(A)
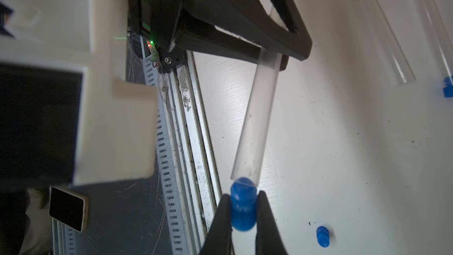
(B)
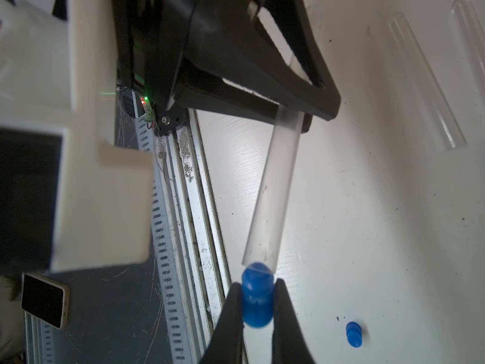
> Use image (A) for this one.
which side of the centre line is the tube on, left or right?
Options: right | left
right
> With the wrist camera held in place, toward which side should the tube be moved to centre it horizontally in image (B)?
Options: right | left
left
